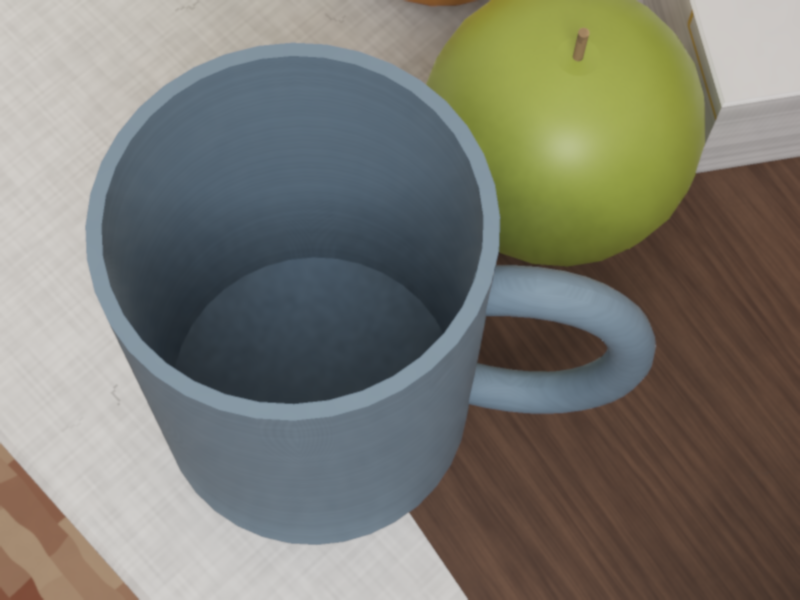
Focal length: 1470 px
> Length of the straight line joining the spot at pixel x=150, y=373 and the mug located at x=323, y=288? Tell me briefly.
Straight line: 4.6 inches.
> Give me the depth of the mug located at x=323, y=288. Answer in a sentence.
That's 14.8 inches.
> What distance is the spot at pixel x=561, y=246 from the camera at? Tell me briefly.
13.6 inches, roughly.
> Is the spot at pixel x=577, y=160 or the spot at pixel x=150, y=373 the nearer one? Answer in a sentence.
The spot at pixel x=150, y=373 is closer to the camera.
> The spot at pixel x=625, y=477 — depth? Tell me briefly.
Estimated at 14.3 inches.
